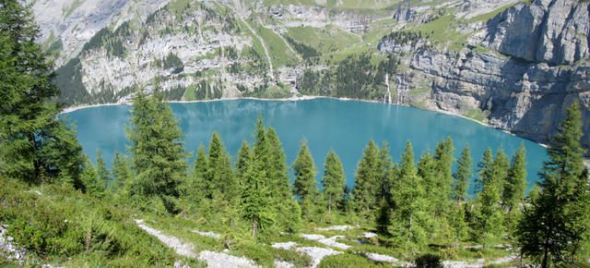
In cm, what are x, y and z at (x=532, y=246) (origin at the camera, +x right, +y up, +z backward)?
(1284, -606, -1533)

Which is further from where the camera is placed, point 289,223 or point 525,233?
point 289,223

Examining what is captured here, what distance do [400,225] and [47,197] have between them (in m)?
23.4

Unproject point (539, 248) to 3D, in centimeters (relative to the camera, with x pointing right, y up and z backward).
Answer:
(1325, -617, -1535)

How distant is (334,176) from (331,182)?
0.96m

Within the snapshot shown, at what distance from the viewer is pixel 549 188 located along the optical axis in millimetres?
14750

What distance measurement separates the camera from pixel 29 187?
47.5 feet

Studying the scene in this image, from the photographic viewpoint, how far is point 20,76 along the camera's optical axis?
1501cm

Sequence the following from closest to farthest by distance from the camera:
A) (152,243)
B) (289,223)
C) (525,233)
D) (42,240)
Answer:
1. (42,240)
2. (152,243)
3. (525,233)
4. (289,223)

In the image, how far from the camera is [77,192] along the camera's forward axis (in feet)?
52.8

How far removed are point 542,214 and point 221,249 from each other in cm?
1712

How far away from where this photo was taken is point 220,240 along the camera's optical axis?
54.5 feet

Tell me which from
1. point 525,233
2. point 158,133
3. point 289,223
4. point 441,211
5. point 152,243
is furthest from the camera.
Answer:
point 441,211

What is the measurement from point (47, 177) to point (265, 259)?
1428 cm

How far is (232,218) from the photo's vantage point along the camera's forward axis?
80.6 feet

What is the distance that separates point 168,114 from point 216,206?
14287mm

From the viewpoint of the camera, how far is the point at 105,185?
47.5 meters

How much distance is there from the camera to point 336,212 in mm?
46688

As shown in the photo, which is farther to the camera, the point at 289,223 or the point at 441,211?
the point at 441,211

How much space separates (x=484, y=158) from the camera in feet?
148

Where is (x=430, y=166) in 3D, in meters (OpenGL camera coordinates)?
(16.50, -3.97, -34.41)

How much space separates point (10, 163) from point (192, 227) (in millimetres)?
10489

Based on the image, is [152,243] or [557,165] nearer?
[152,243]
